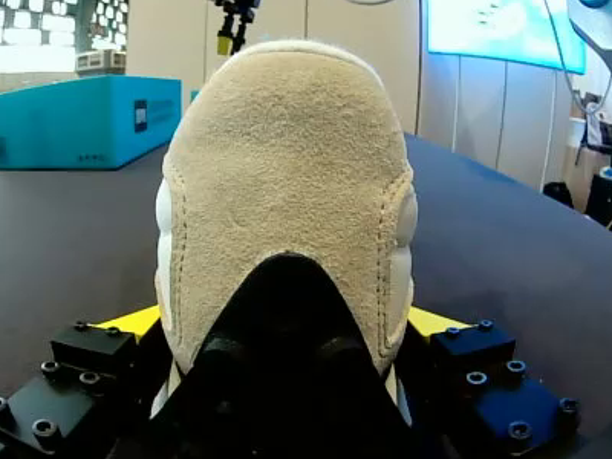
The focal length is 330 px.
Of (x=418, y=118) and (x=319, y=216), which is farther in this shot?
(x=418, y=118)

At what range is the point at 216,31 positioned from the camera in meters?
2.023

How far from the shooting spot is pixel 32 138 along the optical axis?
1.214ft

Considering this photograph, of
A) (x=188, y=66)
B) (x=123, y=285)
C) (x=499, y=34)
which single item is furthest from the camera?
(x=188, y=66)

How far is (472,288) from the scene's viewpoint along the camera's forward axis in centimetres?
19.1

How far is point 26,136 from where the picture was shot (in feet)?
1.205

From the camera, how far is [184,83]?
2229mm

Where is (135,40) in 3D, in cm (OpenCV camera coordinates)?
(-144.0, -155.8, 210.7)

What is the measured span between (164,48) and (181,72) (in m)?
0.274

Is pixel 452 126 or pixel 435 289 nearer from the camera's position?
pixel 435 289

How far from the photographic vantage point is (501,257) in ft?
0.746

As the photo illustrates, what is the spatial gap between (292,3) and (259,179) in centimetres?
238.0

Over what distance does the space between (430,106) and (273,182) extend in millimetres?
2338

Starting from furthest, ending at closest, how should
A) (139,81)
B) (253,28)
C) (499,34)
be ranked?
(253,28), (499,34), (139,81)

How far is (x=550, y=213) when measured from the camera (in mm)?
323

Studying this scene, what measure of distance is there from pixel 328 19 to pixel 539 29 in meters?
1.429

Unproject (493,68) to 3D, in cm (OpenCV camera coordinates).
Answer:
(149.6, -118.8, 198.3)

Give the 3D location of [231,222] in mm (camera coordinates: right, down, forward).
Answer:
(-19, -2, 81)

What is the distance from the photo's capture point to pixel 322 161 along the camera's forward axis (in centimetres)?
8.2

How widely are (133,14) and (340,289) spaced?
3.001 m

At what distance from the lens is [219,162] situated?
0.265 ft

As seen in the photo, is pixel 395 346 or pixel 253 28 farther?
pixel 253 28
